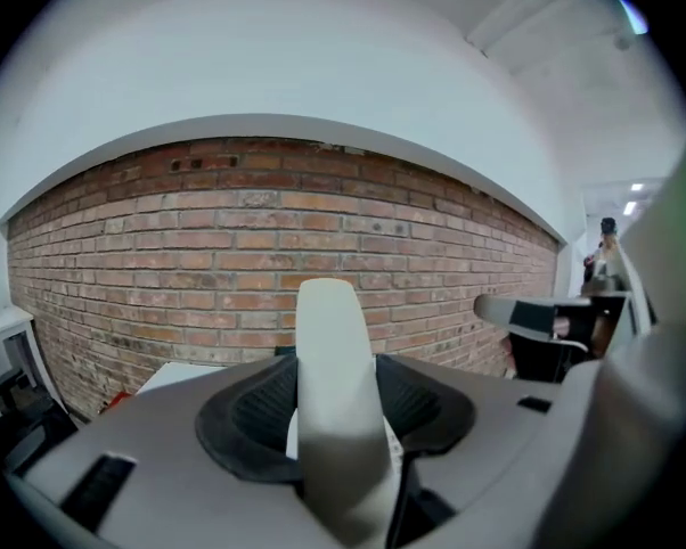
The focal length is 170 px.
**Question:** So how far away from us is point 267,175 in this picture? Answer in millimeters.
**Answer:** around 431 mm

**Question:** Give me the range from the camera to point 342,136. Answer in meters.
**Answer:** around 0.391 m

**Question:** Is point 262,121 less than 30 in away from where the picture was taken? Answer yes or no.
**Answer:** yes

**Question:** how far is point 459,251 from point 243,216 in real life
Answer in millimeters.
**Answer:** around 822 mm

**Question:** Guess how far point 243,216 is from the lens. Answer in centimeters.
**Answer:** around 42.8 cm

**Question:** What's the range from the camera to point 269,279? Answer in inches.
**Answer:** around 18.4 in

